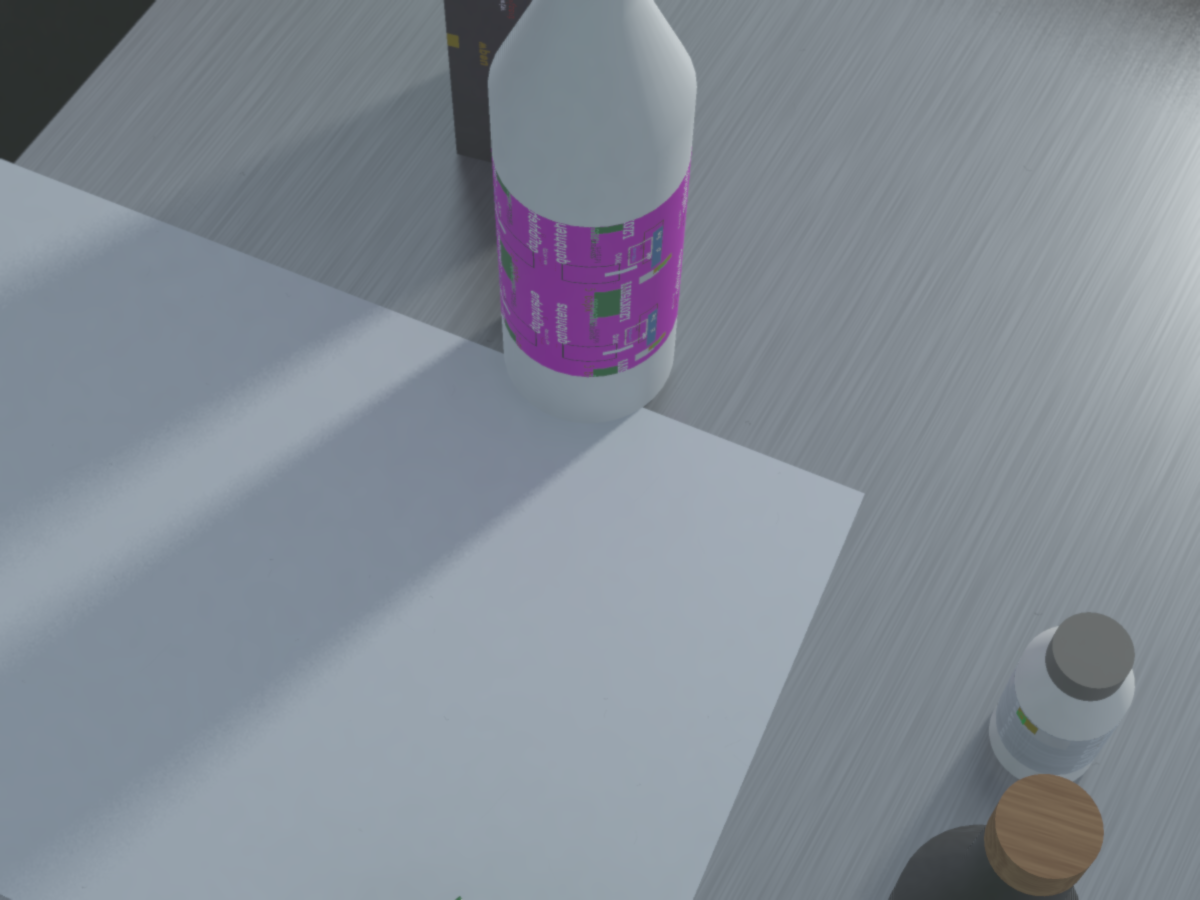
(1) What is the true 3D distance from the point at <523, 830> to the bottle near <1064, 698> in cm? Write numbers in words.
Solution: twenty-two centimetres
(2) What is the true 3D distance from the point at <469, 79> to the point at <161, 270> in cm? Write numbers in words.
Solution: sixteen centimetres
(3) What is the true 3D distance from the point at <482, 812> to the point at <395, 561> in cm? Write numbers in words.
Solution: twelve centimetres
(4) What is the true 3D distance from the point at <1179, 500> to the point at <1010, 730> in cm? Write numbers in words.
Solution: fifteen centimetres
